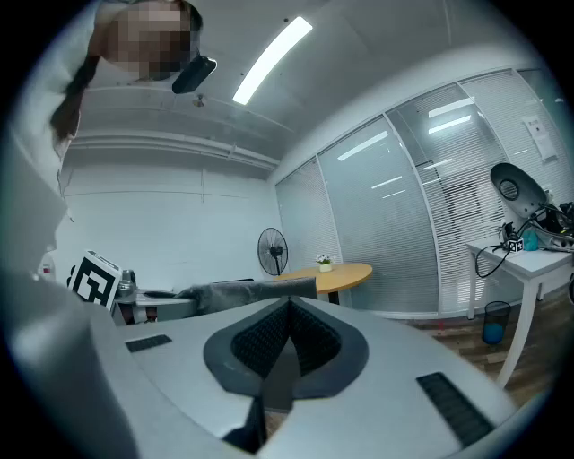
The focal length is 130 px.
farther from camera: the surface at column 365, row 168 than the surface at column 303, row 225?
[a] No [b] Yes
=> [a]
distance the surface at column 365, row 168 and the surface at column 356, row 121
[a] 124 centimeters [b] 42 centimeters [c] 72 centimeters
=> [c]
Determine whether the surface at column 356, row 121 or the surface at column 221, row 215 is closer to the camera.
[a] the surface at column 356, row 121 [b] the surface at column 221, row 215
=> [a]
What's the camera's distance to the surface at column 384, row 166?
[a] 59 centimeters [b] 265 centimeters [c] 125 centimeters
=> [c]
